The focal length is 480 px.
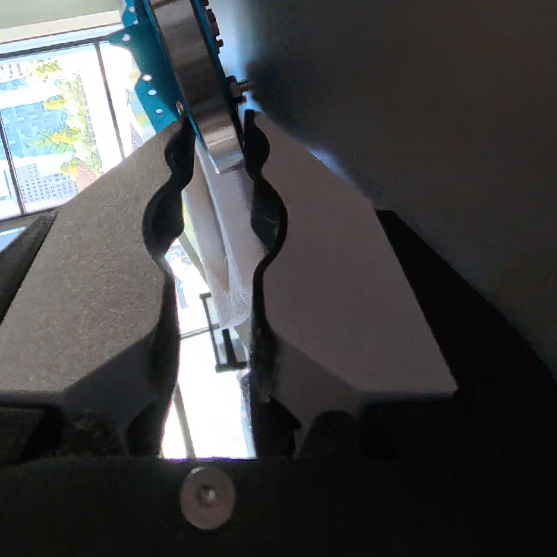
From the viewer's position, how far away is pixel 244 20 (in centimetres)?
14.2

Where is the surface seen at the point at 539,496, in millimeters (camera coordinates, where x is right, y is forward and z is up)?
(28, 65, -22)

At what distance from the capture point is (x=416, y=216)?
0.305ft

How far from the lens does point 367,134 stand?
0.10 metres

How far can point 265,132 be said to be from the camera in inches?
4.57

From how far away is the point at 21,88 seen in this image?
306.1cm

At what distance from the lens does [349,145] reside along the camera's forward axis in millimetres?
106

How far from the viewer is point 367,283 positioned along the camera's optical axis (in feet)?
0.28

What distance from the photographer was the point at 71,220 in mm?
89

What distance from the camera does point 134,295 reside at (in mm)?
79

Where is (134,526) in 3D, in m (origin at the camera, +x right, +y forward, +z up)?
(-0.015, 0.054, -0.024)

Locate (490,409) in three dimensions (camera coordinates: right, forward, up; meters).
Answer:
(0.027, 0.071, -0.015)
